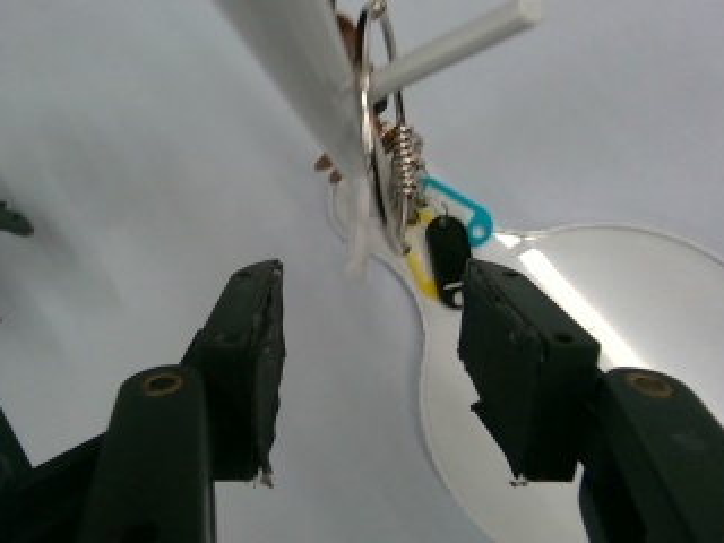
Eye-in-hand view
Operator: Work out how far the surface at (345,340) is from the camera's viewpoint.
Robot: That's 10.7 inches.
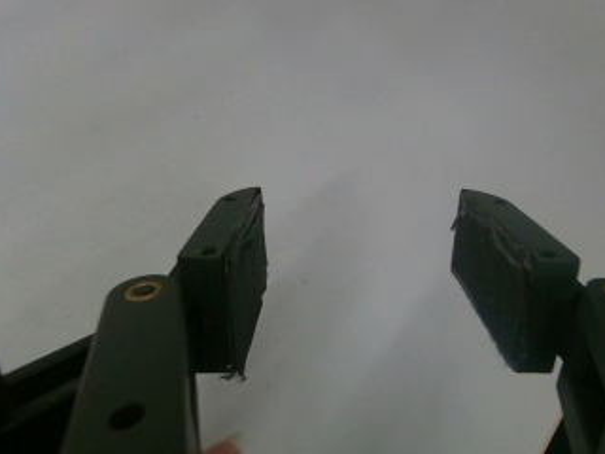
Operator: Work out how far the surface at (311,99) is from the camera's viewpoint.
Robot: That's 7.0 inches.
